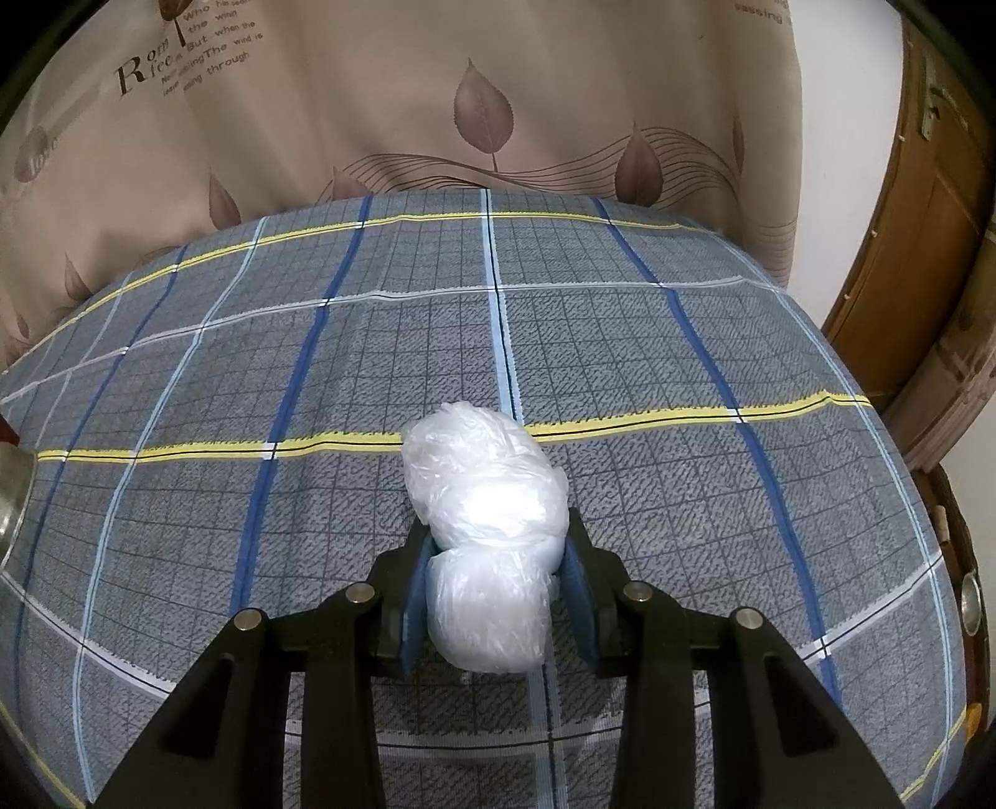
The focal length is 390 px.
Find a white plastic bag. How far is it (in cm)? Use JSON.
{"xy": [489, 495], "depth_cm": 9.6}
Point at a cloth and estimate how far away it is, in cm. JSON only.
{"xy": [219, 465], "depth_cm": 14.0}
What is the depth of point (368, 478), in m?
0.14
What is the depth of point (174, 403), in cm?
16.4
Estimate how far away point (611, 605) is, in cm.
7.1
